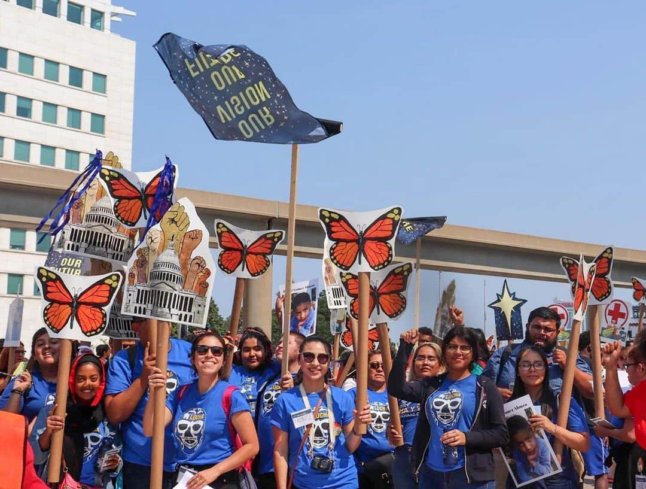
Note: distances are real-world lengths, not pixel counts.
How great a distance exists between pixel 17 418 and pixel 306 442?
3627 mm

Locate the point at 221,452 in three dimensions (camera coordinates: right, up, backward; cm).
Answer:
(-68, -139, -612)

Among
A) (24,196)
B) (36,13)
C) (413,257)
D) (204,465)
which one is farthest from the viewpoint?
(36,13)

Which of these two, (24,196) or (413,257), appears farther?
(413,257)

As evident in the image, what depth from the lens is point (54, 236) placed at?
790 cm

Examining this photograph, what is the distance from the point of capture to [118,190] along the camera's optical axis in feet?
23.4

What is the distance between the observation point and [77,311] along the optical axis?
6.32 m

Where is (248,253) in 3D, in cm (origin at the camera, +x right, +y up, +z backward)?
(-69, -8, -853)

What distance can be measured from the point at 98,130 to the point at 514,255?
128 feet

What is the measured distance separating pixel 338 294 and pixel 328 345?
317 cm

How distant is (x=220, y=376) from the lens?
670 cm

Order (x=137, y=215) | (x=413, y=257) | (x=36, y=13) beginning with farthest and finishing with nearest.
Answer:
(x=36, y=13)
(x=413, y=257)
(x=137, y=215)

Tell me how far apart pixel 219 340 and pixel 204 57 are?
264cm

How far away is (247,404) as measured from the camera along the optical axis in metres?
6.22

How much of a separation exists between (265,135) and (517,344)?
112 inches

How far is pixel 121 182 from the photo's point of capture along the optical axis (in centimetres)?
716

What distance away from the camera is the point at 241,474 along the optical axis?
624 cm

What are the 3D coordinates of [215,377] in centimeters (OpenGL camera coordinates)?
(-75, -92, -634)

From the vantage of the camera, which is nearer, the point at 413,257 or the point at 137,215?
the point at 137,215

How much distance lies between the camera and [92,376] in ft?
21.2

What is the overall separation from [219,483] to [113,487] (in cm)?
91

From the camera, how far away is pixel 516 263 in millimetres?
32719

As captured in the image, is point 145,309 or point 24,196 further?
point 24,196
